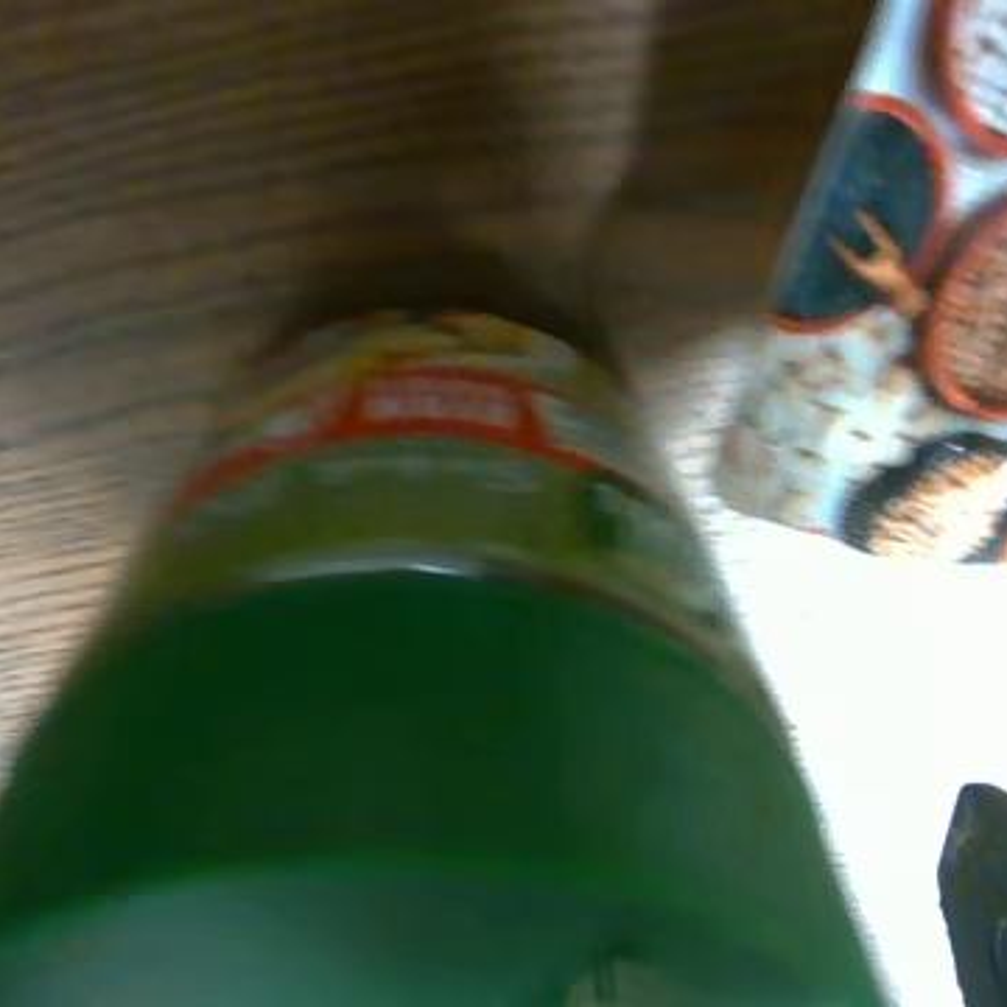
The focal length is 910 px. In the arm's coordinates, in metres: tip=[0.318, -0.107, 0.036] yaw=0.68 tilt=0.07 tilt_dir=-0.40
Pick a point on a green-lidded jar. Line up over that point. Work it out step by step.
Green-lidded jar: at (409, 781)
Going straight down, the gripper lands at: (469, 587)
Gap right in the image ≈ -0.004 m
Gap up in the image ≈ 0.042 m, after correcting for the viewing angle (in raw pixels, the point is below the landing spot)
Image right, in the arm's axes = (cos(yaw), sin(yaw)) = (cos(0.68), sin(0.68)) = (0.778, 0.629)
Image up, in the arm's axes = (-sin(yaw), cos(yaw)) = (-0.629, 0.778)
Move = gap right × image right + gap up × image up = -0.004 × (0.778, 0.629) + 0.042 × (-0.629, 0.778) = (-0.030, 0.030) m
Target = tip + move = (0.318, -0.107) + (-0.030, 0.030) = (0.288, -0.077) m
Distance to move = √((-0.030)² + 0.030²) = 0.042 m
Lined up before the move (within 0.02 m)? 0.042 ≥ 0.02, so no
